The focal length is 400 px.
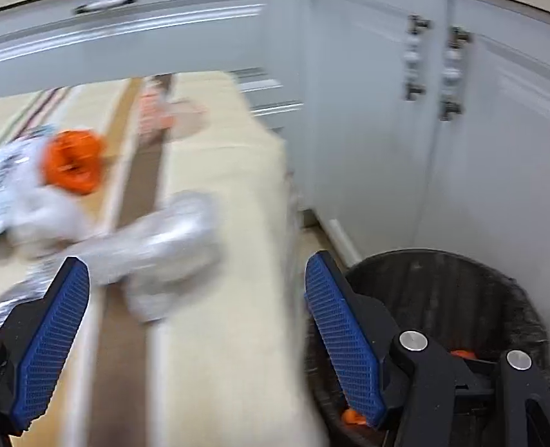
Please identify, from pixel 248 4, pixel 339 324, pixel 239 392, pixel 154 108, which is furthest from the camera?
pixel 248 4

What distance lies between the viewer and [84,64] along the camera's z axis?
0.645 meters

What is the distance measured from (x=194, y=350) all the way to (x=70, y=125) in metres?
0.296

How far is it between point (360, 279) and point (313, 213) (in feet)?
2.071

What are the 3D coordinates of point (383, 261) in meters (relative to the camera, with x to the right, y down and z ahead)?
(0.130, 0.047, 0.461)

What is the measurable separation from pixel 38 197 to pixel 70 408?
11.8 cm

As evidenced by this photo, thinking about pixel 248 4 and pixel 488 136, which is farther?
pixel 248 4

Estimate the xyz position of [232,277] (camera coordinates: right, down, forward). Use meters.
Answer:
(-0.022, 0.028, 0.206)

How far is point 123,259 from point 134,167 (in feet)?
0.449

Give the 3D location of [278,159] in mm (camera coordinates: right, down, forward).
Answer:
(3, -51, 318)

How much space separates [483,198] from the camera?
0.451 metres

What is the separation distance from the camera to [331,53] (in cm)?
72.9

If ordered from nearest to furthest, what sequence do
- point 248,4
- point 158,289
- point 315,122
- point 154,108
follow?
1. point 158,289
2. point 154,108
3. point 248,4
4. point 315,122

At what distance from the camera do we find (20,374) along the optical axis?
6.5 centimetres

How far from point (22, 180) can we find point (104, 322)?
0.134m

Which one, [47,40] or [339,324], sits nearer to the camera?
[339,324]

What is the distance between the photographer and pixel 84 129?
348 mm

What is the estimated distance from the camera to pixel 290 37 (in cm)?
76.4

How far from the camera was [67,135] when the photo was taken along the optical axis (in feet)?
0.815

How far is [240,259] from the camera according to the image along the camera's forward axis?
0.707 feet

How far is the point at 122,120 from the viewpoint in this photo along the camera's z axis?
35.7cm

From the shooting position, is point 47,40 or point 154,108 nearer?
point 154,108

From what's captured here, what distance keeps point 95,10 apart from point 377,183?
60.2 cm
